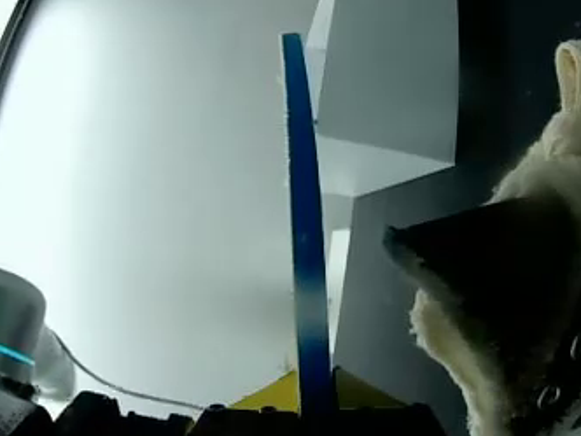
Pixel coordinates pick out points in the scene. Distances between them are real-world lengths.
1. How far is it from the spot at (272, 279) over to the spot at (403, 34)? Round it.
1.3 meters
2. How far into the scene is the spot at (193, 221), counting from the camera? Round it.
1.5 meters
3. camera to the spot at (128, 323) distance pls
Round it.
1.5 meters
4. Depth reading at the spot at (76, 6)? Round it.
1.6 meters
